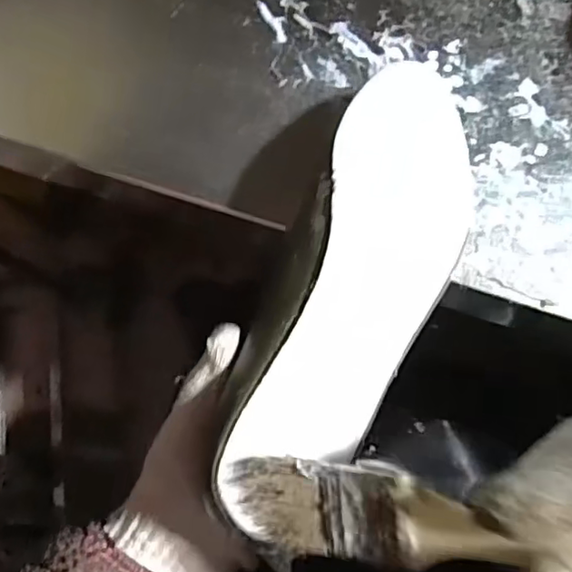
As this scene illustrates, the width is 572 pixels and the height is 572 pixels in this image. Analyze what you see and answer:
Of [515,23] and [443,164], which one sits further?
[515,23]

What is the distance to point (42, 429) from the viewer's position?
1.02 m

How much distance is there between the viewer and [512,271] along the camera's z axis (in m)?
0.34

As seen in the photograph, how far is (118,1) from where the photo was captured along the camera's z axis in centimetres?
71.7

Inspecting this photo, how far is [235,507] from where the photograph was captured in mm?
242

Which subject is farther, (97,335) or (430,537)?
(97,335)

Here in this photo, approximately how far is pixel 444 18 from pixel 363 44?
0.06 meters

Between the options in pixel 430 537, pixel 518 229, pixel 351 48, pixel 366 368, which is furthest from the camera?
pixel 351 48

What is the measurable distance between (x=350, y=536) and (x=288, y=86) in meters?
0.28

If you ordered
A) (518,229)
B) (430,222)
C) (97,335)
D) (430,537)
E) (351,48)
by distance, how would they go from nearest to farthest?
(430,537) → (430,222) → (518,229) → (351,48) → (97,335)

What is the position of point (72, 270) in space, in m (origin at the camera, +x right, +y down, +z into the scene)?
(-0.392, -0.029, 1.079)

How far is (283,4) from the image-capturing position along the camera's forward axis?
401mm

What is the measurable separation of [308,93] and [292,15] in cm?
6.2

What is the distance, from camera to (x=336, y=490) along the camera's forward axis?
0.21 metres

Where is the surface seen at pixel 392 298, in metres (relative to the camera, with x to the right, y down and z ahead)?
(0.051, 0.006, 0.281)

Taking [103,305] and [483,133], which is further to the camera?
[103,305]

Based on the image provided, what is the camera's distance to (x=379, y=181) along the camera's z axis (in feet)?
0.98

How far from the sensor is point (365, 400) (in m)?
0.27

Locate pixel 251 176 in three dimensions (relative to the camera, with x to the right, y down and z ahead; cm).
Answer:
(-2.2, -6.8, 36.8)

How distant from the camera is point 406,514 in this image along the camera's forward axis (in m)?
0.20

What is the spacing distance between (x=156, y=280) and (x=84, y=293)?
0.444ft

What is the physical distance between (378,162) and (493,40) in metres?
0.16

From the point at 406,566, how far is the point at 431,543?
1.6 cm
